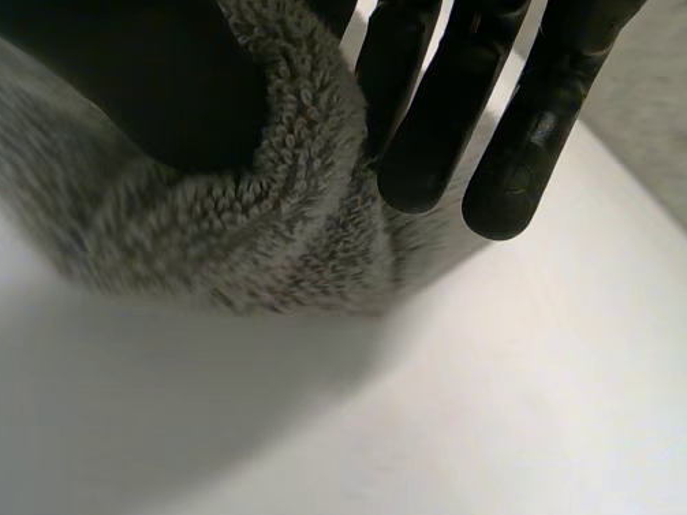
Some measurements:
**What's the 3D distance pixel x=665, y=165 to pixel x=660, y=15?**
~0.158 m

**How far from the camera would you say pixel x=626, y=200 is?**
I'd say 0.504 m.

**In this image, is pixel x=660, y=15 over 0.4 m away from the camera? (Y/N)**
Y

**Pixel x=669, y=141 is less than 1 m from camera, true? (Y/N)**
Y

